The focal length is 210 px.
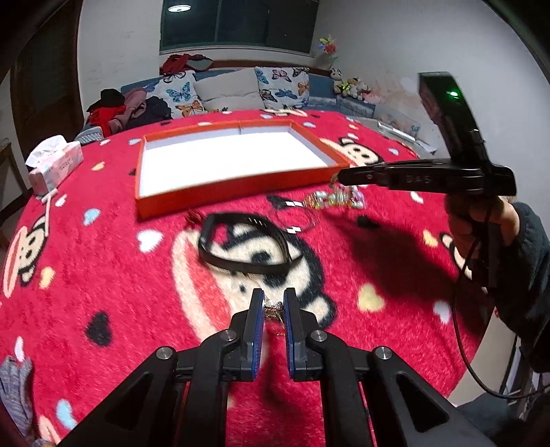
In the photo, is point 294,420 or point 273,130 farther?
point 273,130

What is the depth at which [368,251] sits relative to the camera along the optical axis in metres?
0.22

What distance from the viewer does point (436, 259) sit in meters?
0.23

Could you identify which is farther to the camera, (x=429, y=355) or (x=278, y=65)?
(x=278, y=65)

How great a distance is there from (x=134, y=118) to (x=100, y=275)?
1.46 m

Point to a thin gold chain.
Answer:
(272,309)

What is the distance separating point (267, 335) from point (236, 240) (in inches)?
3.82

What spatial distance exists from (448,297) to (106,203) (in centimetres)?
45.9

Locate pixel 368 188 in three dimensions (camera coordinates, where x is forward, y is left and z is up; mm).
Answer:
(315, -152, 82)

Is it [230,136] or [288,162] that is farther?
[230,136]

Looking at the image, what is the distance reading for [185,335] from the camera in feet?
0.46

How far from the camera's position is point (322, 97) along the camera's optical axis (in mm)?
1964

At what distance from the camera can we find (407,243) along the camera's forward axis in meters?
0.24

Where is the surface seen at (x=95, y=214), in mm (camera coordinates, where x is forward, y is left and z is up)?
(203, 238, 33)

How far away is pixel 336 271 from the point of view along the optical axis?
19.7cm

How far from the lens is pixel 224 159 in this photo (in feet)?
1.00

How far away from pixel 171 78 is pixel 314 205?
178.0 cm

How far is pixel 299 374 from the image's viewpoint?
64 mm
